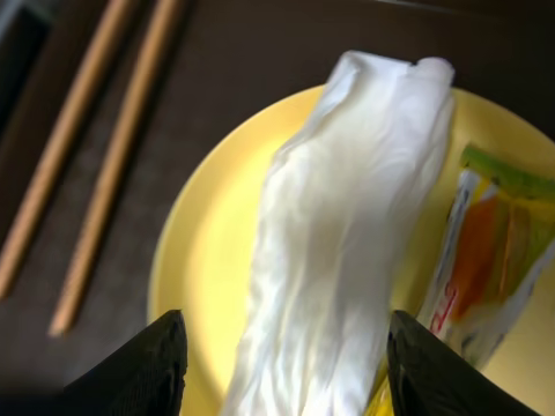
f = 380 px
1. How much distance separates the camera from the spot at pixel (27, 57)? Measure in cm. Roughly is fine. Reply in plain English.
In camera coordinates, the spot at pixel (27, 57) has a depth of 21 cm.
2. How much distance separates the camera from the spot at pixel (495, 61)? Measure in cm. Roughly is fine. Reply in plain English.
In camera coordinates, the spot at pixel (495, 61) has a depth of 18 cm.
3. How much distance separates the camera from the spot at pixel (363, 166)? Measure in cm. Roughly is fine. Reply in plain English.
In camera coordinates, the spot at pixel (363, 166) has a depth of 14 cm.
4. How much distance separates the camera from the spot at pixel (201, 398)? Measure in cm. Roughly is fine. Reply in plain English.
In camera coordinates, the spot at pixel (201, 398) has a depth of 16 cm.
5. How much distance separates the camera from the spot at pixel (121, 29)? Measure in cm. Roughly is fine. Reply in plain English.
In camera coordinates, the spot at pixel (121, 29) has a depth of 21 cm.
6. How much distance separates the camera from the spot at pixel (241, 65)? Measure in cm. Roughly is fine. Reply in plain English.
In camera coordinates, the spot at pixel (241, 65) has a depth of 20 cm.
